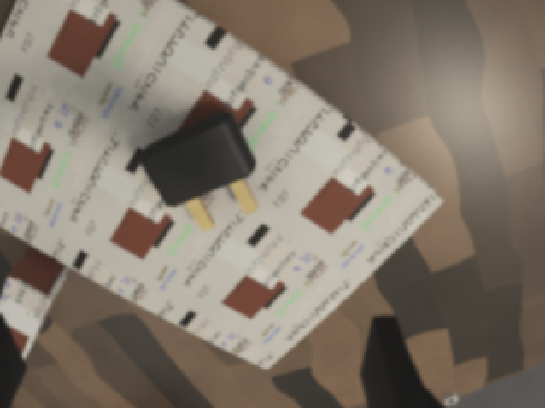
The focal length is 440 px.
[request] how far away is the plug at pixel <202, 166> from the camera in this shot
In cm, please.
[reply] 18.1 centimetres
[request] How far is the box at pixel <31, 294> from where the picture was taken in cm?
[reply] 20.1 centimetres
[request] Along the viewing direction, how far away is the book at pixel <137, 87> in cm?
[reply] 18.0 centimetres
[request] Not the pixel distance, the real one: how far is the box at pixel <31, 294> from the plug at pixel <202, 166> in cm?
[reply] 11.4 centimetres
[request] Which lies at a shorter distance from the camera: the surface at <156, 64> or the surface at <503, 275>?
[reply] the surface at <156, 64>
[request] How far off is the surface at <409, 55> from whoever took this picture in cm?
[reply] 18.6 centimetres
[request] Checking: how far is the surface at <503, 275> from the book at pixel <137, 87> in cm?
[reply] 22.8 centimetres
